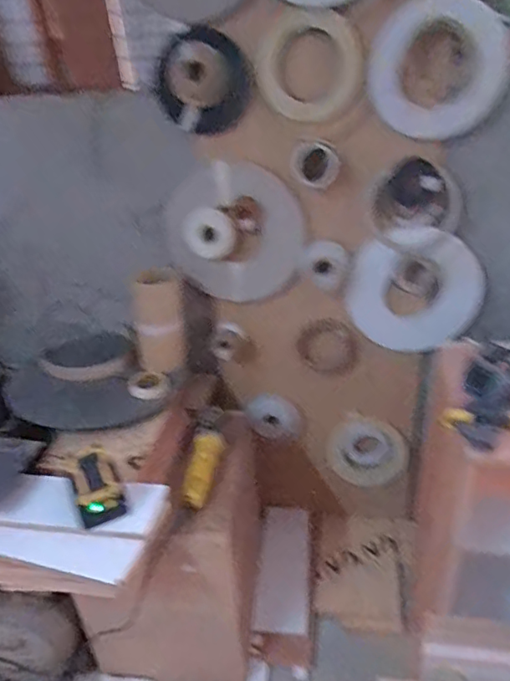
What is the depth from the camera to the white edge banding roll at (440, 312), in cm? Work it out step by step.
Opposite edges: (345, 293), (485, 292)
Real span across the view ~ 39.7 cm
Apparent span = sqrt((485 - 345)**2 + (293 - 292)**2) = 140 px
Focal length ~ 540 px
Depth = focal length * real span / apparent span = 540 * 39.7 / 140 = 153.1 cm
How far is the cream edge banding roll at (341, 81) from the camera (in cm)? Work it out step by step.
Opposite edges: (308, 10), (308, 122)
Real span across the view ~ 27.5 cm
Apparent span = 122 - 10 = 112 px
Depth = focal length * real span / apparent span = 540 * 27.5 / 112 = 132.6 cm
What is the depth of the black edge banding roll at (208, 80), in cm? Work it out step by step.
Opposite edges: (203, 25), (203, 135)
Real span across the view ~ 28.7 cm
Apparent span = 135 - 25 = 110 px
Depth = focal length * real span / apparent span = 540 * 28.7 / 110 = 140.9 cm
